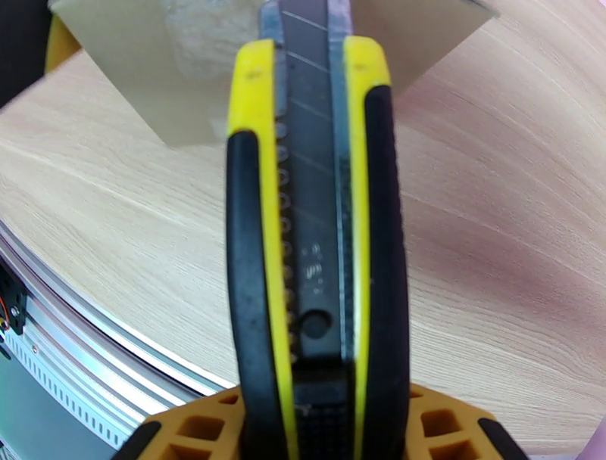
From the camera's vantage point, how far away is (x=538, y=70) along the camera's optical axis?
0.705ft

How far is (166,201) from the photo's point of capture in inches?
8.96

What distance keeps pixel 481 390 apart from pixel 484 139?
21.4 centimetres

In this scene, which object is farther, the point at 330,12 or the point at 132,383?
the point at 132,383

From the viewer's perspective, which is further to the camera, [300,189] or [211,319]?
[211,319]

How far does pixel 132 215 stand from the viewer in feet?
0.751

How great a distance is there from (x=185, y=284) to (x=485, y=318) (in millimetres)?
239

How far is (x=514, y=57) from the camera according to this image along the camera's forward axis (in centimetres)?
21.5

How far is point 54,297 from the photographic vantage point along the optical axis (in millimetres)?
235

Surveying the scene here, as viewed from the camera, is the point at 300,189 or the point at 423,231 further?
the point at 423,231

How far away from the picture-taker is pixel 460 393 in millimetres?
226

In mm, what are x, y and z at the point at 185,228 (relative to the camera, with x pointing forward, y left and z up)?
(228, 96, 8)

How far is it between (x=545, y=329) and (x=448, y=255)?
0.439 ft

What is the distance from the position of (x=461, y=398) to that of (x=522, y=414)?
3.63 inches

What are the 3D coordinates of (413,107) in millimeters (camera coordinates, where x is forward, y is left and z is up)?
(220, -77, 100)

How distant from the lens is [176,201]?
0.227 metres

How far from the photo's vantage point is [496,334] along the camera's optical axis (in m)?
0.223
